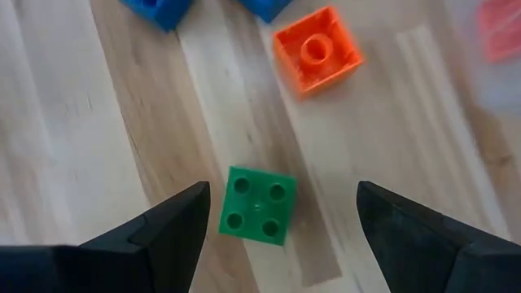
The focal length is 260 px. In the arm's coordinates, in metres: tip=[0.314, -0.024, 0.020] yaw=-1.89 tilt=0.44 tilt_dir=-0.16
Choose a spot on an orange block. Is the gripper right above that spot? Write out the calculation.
Orange block: at (317, 50)
Where the gripper would land: (286, 192)
Gap right in the picture ≈ 0.016 m
Gap up in the picture ≈ 0.069 m
Picture right, in the arm's axes = (cos(yaw), sin(yaw)) = (cos(-1.89), sin(-1.89)) = (-0.314, -0.949)
Picture up, in the arm's axes = (-sin(yaw), cos(yaw)) = (0.949, -0.314)
Move = gap right * picture right + gap up * picture up = 0.016 * (-0.314, -0.949) + 0.069 * (0.949, -0.314) = (0.060, -0.037) m
New position = tip + move = (0.314, -0.024) + (0.060, -0.037) = (0.374, -0.061) m
Distance to move = sqrt(0.060^2 + (-0.037)^2) = 0.070 m
Lined up (within 0.02 m)? 0.070 >= 0.02, so no
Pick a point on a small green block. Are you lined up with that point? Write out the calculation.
Small green block: at (256, 206)
Where the gripper would land: (286, 192)
Gap right in the picture ≈ -0.014 m
Gap up in the picture ≈ -0.007 m
Picture right, in the arm's axes = (cos(yaw), sin(yaw)) = (cos(-1.89), sin(-1.89)) = (-0.314, -0.949)
Picture up, in the arm's axes = (-sin(yaw), cos(yaw)) = (0.949, -0.314)
Move = gap right * picture right + gap up * picture up = -0.014 * (-0.314, -0.949) + (-0.007) * (0.949, -0.314) = (-0.002, 0.015) m
New position = tip + move = (0.314, -0.024) + (-0.002, 0.015) = (0.312, -0.009) m
Distance to move = sqrt((-0.002)^2 + 0.015^2) = 0.015 m
Lined up (within 0.02 m)? 0.015 < 0.02, so yes
